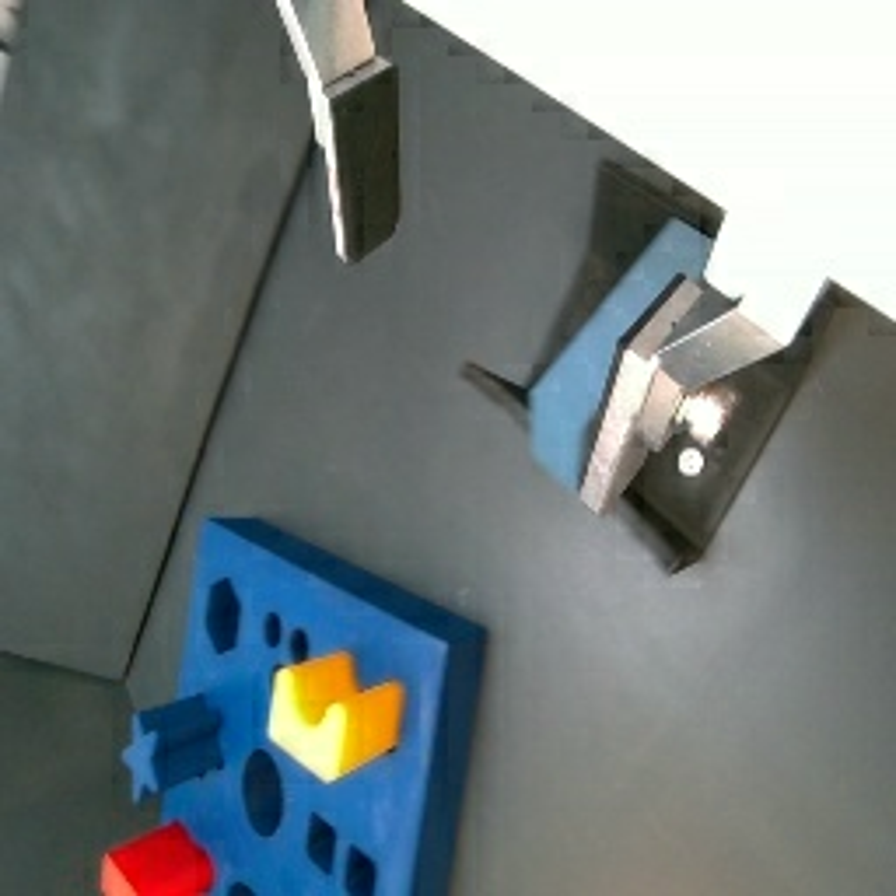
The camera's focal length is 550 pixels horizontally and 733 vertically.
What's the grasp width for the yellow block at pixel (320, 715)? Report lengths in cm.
About 6.9 centimeters

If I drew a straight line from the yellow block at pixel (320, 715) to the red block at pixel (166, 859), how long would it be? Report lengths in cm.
About 19.0 centimeters

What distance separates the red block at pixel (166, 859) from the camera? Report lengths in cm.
About 38.4 centimeters

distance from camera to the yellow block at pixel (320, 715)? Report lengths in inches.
About 11.7 inches

